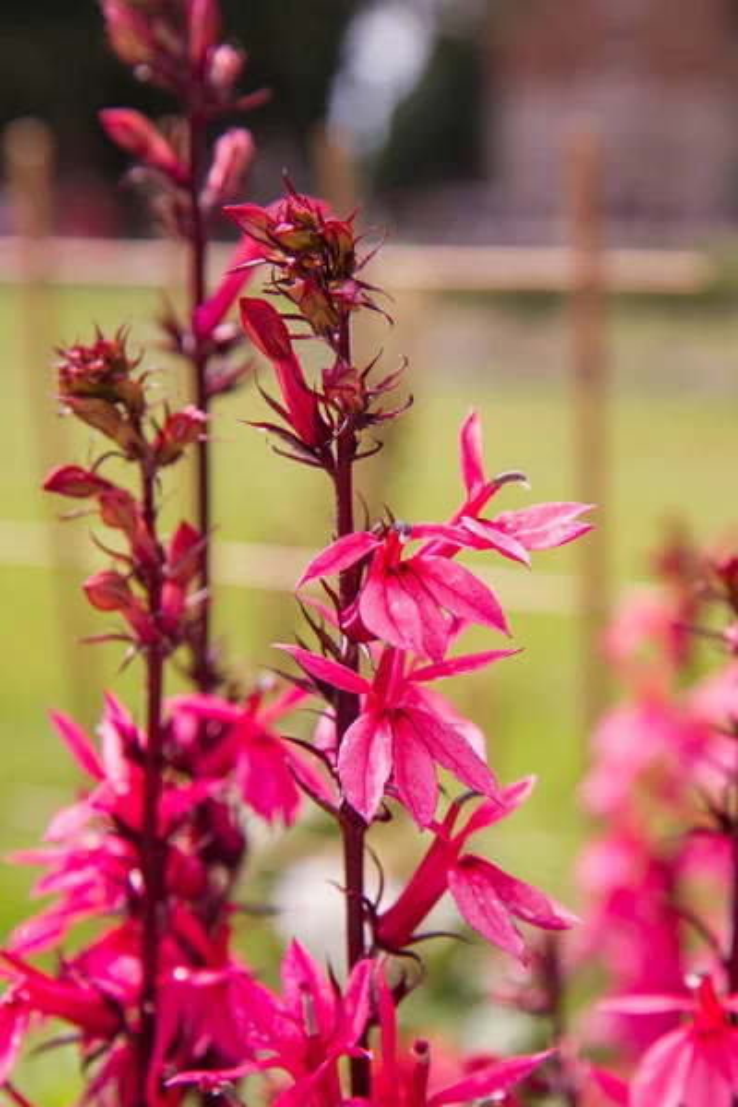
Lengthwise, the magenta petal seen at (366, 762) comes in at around 2.4 centimetres.
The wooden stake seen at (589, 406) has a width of 3.5 centimetres.
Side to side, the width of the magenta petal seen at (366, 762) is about 1.2 centimetres.
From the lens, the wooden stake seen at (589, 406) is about 239.2 centimetres away.
